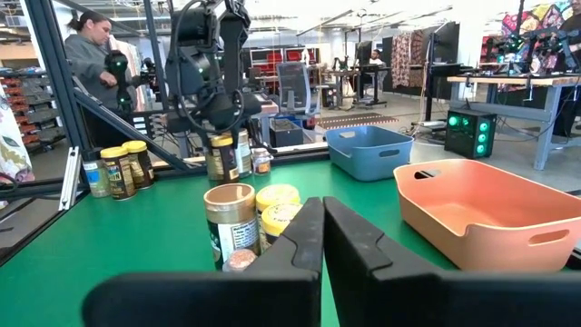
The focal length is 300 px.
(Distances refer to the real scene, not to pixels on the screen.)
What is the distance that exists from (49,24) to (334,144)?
0.700 meters

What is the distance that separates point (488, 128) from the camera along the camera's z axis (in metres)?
3.023

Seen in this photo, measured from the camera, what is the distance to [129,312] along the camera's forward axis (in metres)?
0.035

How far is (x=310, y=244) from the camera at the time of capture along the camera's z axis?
2.76 inches

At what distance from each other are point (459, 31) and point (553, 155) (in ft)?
6.487

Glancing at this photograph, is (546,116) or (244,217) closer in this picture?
(244,217)

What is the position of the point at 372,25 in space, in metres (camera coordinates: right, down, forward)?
(1.356, -2.235, 4.762)

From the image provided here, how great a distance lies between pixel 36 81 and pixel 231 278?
5.418 metres

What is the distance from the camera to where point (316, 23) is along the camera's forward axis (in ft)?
15.015

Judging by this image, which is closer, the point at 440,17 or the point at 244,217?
the point at 244,217

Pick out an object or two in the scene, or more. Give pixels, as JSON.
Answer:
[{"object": "person", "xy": [93, 58]}]

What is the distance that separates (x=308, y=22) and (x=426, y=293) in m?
5.023

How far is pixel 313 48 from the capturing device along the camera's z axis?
4.692 meters

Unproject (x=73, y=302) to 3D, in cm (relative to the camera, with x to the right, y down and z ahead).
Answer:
(-26.1, 16.9, 35.2)

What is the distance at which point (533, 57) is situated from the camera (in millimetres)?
2832

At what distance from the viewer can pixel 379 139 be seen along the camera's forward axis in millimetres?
783

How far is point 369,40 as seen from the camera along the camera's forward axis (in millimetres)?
4807

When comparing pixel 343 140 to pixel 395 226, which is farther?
pixel 343 140
